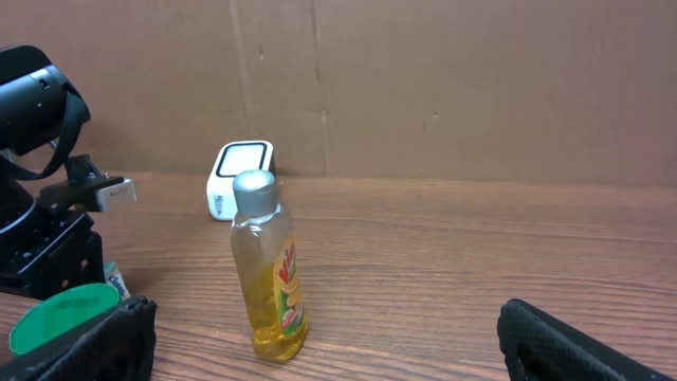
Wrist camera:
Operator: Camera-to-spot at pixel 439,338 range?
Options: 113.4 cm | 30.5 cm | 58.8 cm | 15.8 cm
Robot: 30.5 cm
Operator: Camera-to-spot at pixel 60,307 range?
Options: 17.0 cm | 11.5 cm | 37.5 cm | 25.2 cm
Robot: 25.2 cm
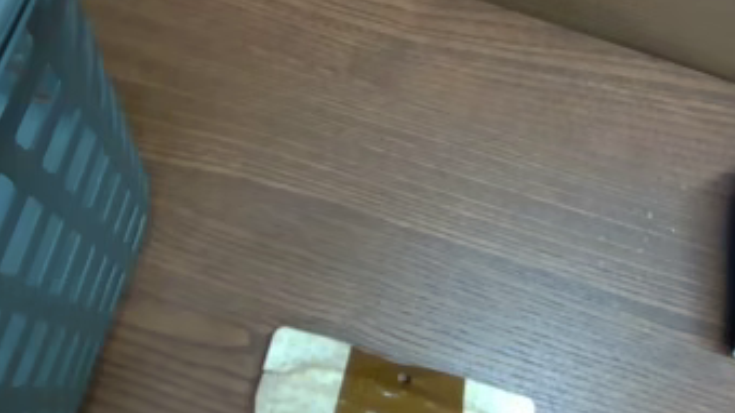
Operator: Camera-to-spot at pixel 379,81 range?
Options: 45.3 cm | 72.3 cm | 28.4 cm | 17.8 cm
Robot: 45.3 cm
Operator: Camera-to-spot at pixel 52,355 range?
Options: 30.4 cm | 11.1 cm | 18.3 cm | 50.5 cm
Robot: 30.4 cm
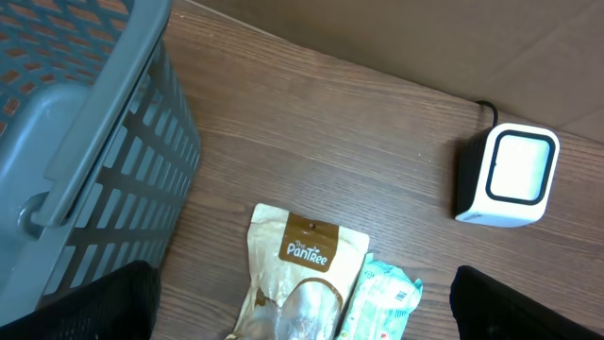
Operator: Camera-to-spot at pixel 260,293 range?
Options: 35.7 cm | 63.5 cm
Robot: 35.7 cm
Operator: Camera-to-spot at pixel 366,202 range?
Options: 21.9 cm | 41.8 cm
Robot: 41.8 cm
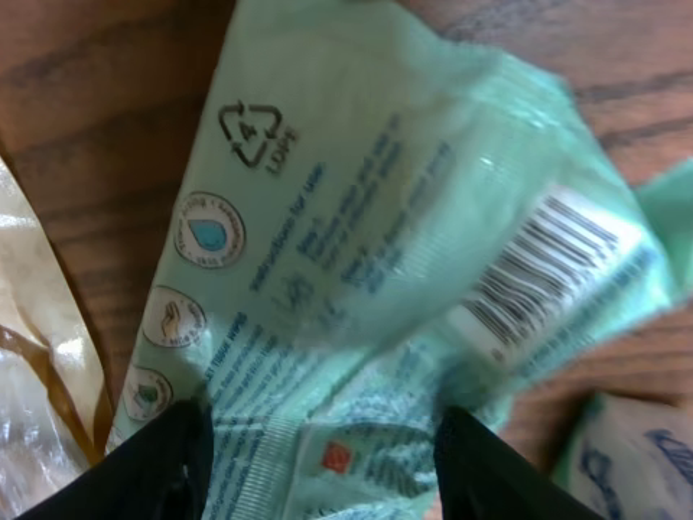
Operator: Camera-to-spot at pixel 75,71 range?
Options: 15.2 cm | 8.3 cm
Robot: 8.3 cm
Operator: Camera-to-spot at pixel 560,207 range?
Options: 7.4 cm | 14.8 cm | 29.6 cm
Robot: 7.4 cm
